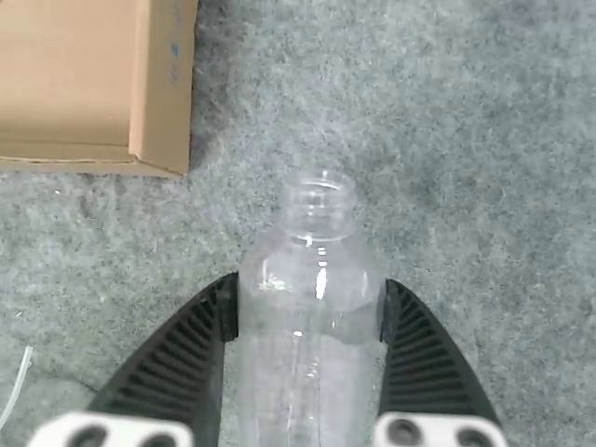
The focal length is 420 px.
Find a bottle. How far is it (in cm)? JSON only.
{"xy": [313, 281], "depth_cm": 12.8}
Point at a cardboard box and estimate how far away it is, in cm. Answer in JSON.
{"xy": [96, 74], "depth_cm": 20.0}
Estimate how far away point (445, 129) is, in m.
0.197
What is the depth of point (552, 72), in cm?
19.6
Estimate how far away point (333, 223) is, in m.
0.139
